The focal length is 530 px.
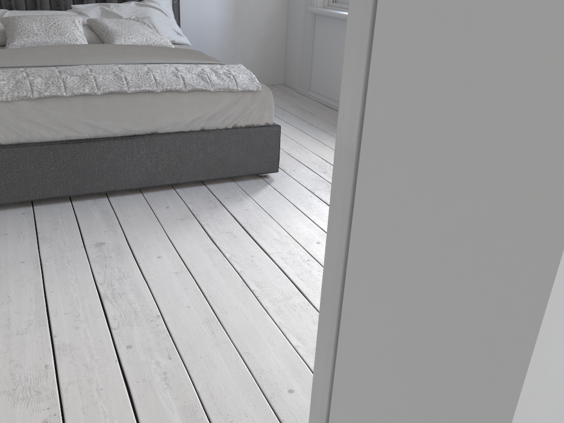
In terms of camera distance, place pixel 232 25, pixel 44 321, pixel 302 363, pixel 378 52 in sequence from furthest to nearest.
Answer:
pixel 232 25, pixel 44 321, pixel 302 363, pixel 378 52

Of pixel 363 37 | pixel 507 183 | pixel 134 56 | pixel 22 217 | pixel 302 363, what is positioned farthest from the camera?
pixel 134 56

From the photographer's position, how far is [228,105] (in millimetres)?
2829

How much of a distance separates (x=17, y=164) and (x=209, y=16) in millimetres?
3134

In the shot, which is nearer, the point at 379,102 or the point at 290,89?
the point at 379,102

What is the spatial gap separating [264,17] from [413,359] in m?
5.29

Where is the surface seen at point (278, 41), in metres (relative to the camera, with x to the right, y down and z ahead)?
(-0.04, -1.76, 5.50)

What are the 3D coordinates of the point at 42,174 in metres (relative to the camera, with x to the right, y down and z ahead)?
(-1.14, -0.18, 2.55)

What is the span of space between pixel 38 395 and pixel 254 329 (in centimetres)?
67

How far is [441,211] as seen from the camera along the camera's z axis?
42 centimetres

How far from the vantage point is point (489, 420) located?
1.32ft

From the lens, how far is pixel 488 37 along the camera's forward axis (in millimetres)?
354

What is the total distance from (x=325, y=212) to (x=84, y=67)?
142 centimetres

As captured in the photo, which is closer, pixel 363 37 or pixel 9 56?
pixel 363 37

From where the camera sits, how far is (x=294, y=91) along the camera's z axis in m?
5.40

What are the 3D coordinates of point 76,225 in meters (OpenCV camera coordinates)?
(-0.93, 0.06, 2.45)

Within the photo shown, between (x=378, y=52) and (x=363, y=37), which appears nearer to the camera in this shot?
(x=378, y=52)

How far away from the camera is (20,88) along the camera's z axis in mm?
2404

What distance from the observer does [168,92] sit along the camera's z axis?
106 inches

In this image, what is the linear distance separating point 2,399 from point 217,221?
49.8 inches

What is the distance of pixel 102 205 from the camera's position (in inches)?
105

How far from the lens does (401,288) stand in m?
0.48

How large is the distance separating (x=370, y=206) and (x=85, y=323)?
1.54 metres
